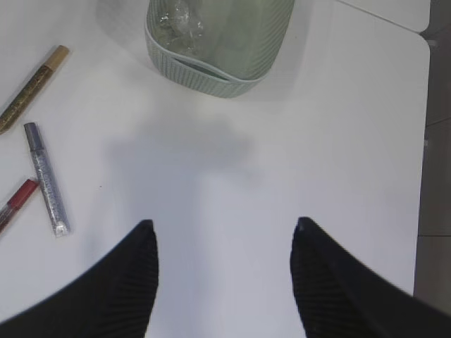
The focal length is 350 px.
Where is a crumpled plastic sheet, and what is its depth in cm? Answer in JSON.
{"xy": [177, 21], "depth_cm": 42.6}
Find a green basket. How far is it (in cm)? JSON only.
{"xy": [219, 42], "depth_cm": 46.7}
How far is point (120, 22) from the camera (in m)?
0.45
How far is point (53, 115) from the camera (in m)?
0.41
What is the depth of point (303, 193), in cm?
46.3
